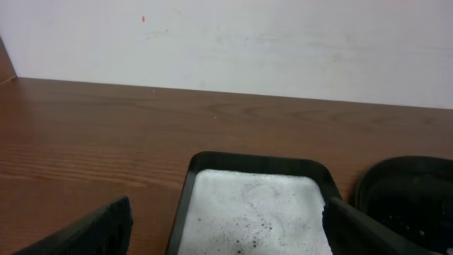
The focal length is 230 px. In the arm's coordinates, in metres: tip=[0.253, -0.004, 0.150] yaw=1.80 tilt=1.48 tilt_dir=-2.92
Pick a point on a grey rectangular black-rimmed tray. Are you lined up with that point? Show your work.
Grey rectangular black-rimmed tray: pixel (255, 206)
Spot straight below the gripper: below the picture
Gap right in the picture ~ 0.045 m
Gap up in the picture ~ 0.127 m
Picture right, in the arm's axes = (cos(yaw), sin(yaw)) = (cos(1.80), sin(1.80)) = (-0.227, 0.974)
Picture up, in the arm's axes = (-sin(yaw), cos(yaw)) = (-0.974, -0.227)
Move = gap right * picture right + gap up * picture up = 0.045 * (-0.227, 0.974) + 0.127 * (-0.974, -0.227) = (-0.134, 0.015) m
Goal = tip + move = (0.253, -0.004) + (-0.134, 0.015) = (0.119, 0.011) m
Length of the move = sqrt((-0.134)**2 + 0.015**2) = 0.135 m
Lined up (within 0.02 m)? 0.135 >= 0.02, so no
